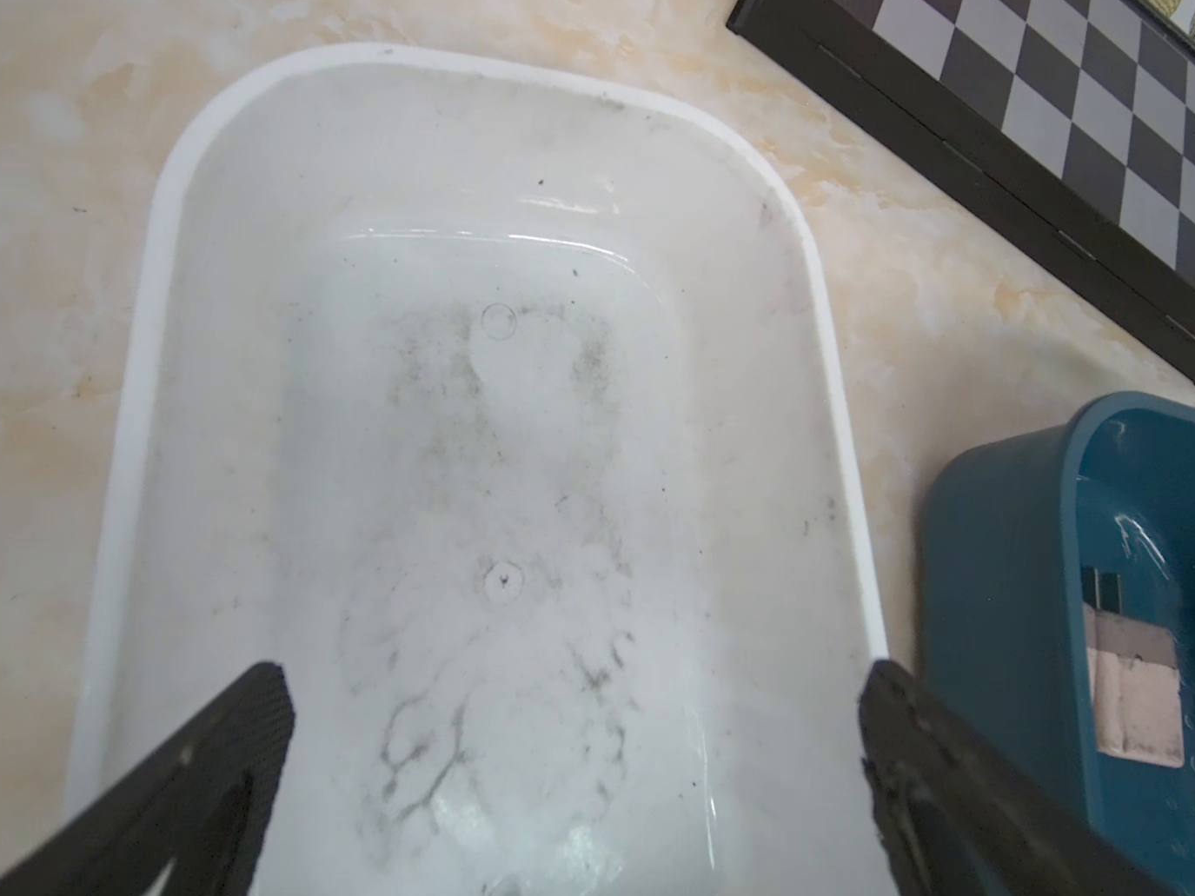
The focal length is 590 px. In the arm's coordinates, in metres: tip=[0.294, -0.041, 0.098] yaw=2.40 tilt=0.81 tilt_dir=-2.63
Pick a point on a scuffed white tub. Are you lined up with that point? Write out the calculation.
Scuffed white tub: pixel (484, 474)
Going straight down, the gripper lands at: (488, 633)
Offset right in the image ≈ -0.002 m
Offset up in the image ≈ 0.044 m
Image right, in the arm's axes = (cos(yaw), sin(yaw)) = (cos(2.40), sin(2.40)) = (-0.737, 0.675)
Image up, in the arm's axes = (-sin(yaw), cos(yaw)) = (-0.675, -0.737)
Move = offset right · image right + offset up · image up = -0.002 · (-0.737, 0.675) + 0.044 · (-0.675, -0.737) = (-0.028, -0.034) m
New position = tip + move = (0.294, -0.041) + (-0.028, -0.034) = (0.266, -0.075) m
Length of the move = √((-0.028)² + (-0.034)²) = 0.044 m
Lined up (within 0.02 m)? 0.044 ≥ 0.02, so no
